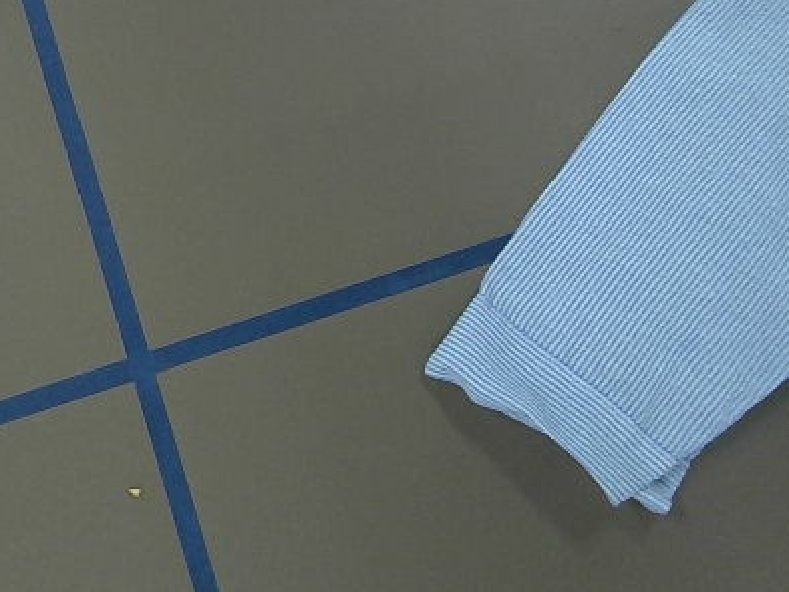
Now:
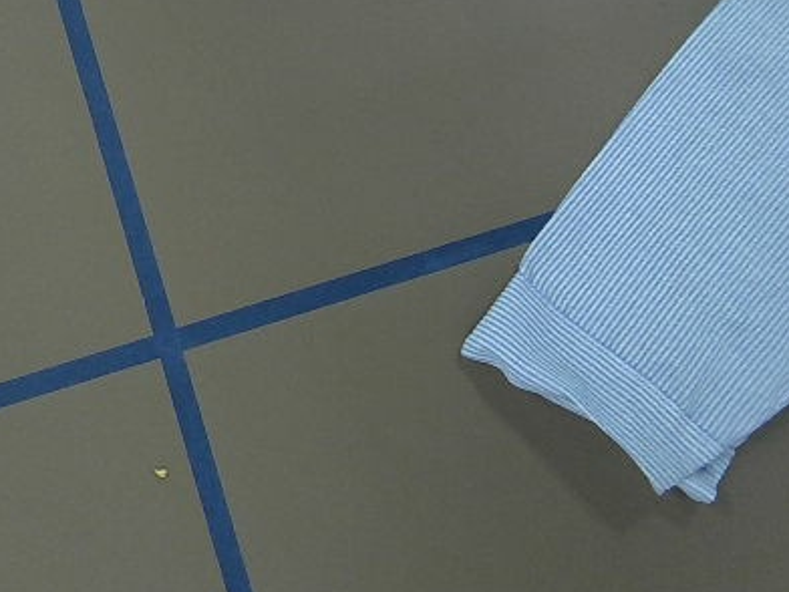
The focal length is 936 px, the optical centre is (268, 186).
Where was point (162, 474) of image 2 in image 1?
[136, 494]
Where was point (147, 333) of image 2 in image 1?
[121, 356]
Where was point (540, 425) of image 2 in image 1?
[501, 441]
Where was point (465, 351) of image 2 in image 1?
[428, 370]
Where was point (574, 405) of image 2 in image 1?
[533, 421]
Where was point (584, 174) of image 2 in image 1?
[542, 196]
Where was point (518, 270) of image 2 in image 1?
[478, 291]
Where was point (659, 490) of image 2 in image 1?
[614, 502]
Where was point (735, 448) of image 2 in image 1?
[690, 460]
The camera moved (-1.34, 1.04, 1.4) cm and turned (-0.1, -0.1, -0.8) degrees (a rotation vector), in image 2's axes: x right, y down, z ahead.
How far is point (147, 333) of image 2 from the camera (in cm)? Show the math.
Same point in image 1: (121, 356)
Lens distortion: small
With the camera's turn undone = (121, 356) rotated by (0.1, 0.1, 0.8) degrees = (120, 352)
Disparity in x = 120 - 147 = -27 px
Pixels from centre = 120 - 268 = -148 px
Depth = (focal length * move right - pixels from centre * move ahead) / disparity = (936 * (-1.34) - (-148) * 1.4) / (-27) = (-1254.24 - (-207.2)) / (-27) = -1047.04 / (-27) = 38.8 cm
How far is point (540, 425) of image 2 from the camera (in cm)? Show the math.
Same point in image 1: (501, 441)
Lens distortion: small
With the camera's turn undone = (501, 441) rotated by (0.1, 0.1, 0.8) degrees = (499, 443)
Disparity in x = 499 - 540 = -41 px
Pixels from centre = 499 - 268 = 231 px
Depth = (focal length * move right - pixels from centre * move ahead) / disparity = (936 * (-1.34) - 231 * 1.4) / (-41) = (-1254.24 - 323.4) / (-41) = -1577.64 / (-41) = 38.5 cm
